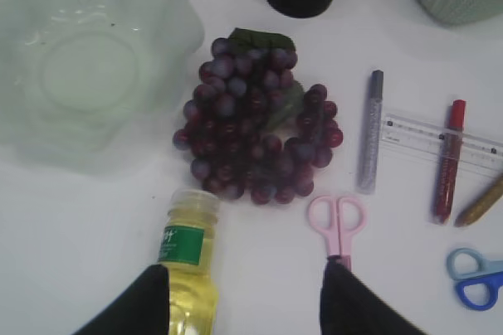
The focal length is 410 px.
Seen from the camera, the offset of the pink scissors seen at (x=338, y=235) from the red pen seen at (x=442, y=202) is 9.6 centimetres to the left, 2.9 centimetres down and 1.0 centimetres back.
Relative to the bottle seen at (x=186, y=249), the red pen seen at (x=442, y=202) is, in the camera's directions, 22.3 centimetres to the right, 3.1 centimetres up and 7.4 centimetres forward.
